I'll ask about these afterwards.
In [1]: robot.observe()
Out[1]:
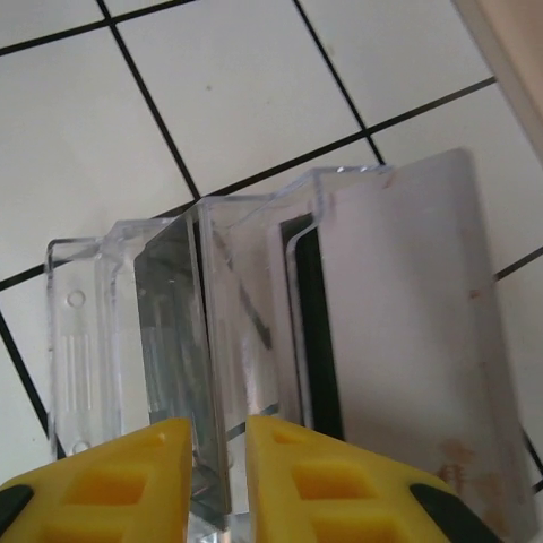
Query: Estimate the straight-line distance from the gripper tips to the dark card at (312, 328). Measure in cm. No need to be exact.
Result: 4 cm
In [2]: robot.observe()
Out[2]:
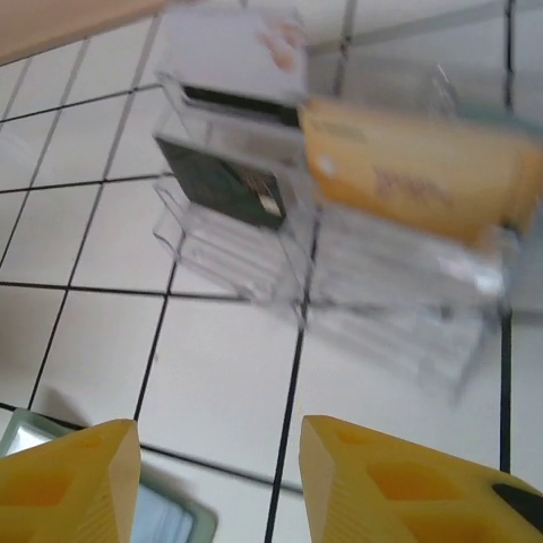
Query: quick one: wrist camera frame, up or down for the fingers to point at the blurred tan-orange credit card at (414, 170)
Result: up
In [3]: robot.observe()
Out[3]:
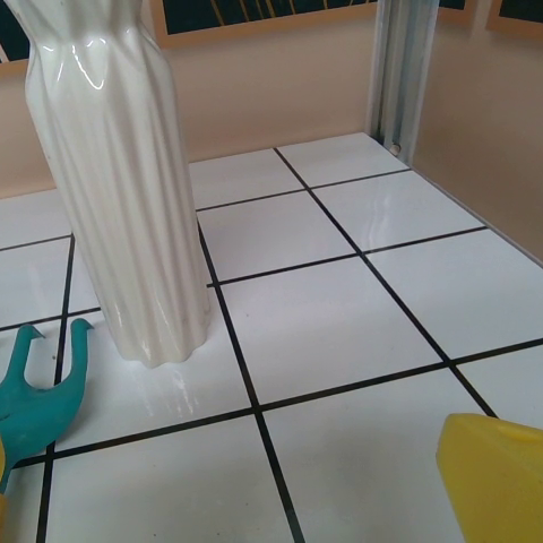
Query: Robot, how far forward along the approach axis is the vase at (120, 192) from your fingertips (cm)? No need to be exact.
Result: 10 cm
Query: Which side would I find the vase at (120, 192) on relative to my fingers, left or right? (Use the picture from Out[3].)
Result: left
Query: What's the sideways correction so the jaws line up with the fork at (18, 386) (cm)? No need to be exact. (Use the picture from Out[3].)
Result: 9 cm to the left
